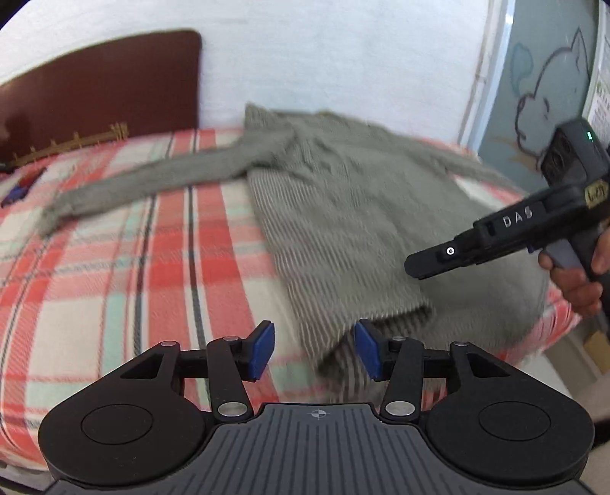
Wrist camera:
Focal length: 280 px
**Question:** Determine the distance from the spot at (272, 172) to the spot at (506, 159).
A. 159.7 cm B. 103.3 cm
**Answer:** B

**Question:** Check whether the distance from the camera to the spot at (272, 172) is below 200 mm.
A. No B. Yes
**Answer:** A

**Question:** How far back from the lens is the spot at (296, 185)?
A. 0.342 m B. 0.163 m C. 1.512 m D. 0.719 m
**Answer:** A

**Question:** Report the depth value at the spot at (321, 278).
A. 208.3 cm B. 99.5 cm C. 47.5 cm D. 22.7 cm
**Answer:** D

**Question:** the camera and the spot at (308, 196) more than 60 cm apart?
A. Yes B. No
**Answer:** B

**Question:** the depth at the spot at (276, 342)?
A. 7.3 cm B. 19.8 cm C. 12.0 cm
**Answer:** B

